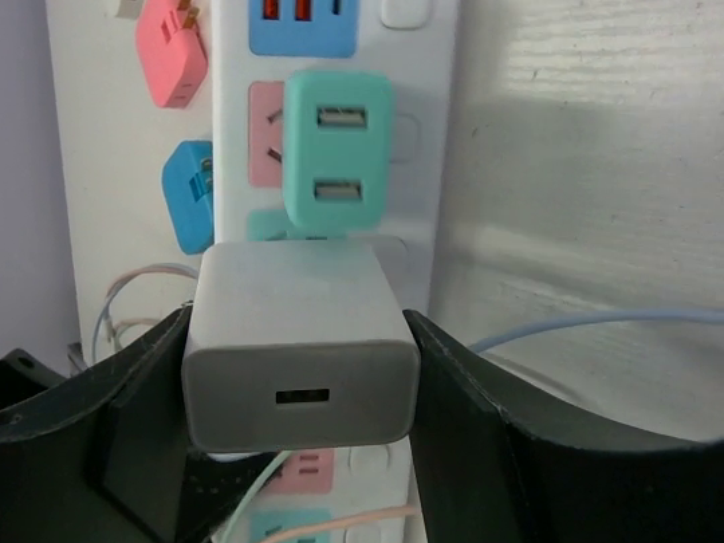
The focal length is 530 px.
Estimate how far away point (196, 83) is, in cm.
32.5
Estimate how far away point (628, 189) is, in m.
0.150
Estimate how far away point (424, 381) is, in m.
0.115
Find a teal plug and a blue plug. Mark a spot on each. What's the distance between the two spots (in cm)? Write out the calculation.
Teal plug: at (338, 111), depth ≈ 14.5 cm
Blue plug: at (185, 177), depth ≈ 32.9 cm
Difference across the image ≈ 8.5 cm
Depth difference = 32.9 − 14.5 = 18.4 cm
Total distance = √(difference across the image² + depth difference²) = √(8.5² + 18.4²) = 20.3 cm
